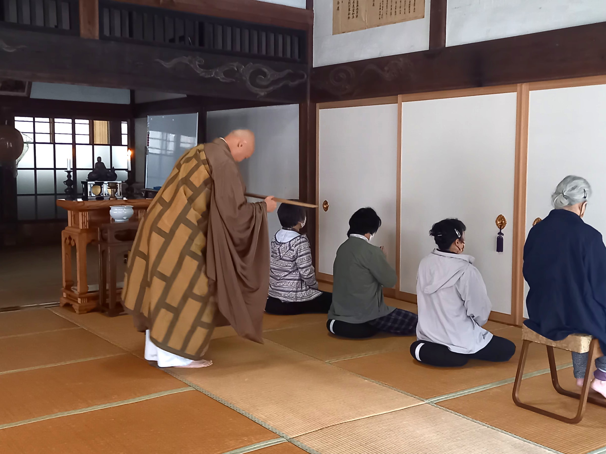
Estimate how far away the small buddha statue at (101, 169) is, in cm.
608.2
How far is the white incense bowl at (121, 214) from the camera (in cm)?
461.3
